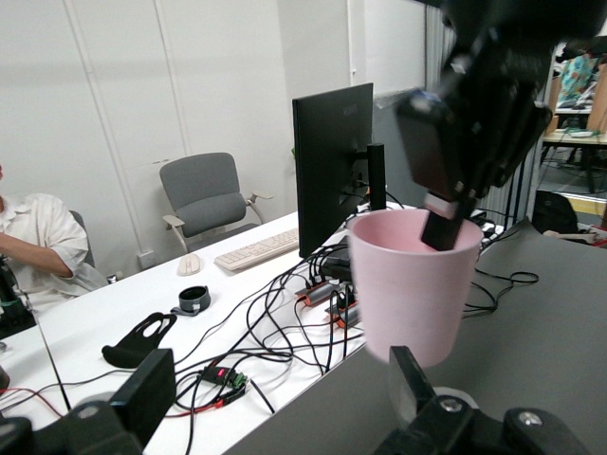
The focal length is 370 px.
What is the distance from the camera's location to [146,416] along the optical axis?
0.124 metres

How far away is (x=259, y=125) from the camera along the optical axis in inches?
98.55

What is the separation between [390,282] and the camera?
293 millimetres

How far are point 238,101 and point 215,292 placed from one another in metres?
1.725

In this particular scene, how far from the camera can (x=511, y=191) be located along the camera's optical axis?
1071 millimetres

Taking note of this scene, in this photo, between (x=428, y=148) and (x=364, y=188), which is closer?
(x=428, y=148)

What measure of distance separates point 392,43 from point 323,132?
5.605 ft

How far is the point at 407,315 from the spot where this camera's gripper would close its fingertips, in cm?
16.7

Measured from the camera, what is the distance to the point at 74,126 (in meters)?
1.800

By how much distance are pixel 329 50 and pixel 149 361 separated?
2.341 metres

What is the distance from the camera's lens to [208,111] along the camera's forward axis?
223.8 cm

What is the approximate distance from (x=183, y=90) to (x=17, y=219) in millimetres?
1234

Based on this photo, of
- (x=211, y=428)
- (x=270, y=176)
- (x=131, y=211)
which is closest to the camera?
(x=211, y=428)

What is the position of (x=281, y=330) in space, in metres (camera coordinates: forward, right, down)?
(0.790, -0.055, 0.212)

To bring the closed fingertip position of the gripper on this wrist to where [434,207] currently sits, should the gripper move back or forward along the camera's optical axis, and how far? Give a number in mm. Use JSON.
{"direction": "forward", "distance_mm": 135}

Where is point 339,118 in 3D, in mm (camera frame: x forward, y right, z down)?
(815, 72, -250)

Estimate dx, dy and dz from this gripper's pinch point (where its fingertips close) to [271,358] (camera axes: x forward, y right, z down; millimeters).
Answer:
(546, -57, 184)

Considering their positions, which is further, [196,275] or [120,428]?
[196,275]

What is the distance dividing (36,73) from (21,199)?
0.800 m

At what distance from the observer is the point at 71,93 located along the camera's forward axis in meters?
1.759

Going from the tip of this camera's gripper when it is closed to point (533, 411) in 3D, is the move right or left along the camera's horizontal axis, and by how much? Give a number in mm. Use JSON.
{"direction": "right", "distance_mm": 72}

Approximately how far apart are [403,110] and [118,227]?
2.122 metres

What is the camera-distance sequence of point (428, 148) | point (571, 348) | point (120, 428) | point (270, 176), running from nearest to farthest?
1. point (120, 428)
2. point (428, 148)
3. point (571, 348)
4. point (270, 176)

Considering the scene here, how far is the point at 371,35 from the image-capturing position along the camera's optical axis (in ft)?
6.568

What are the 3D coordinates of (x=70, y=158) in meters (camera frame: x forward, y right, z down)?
(1.823, -1.180, -0.364)

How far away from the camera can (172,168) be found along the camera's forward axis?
200.1 centimetres
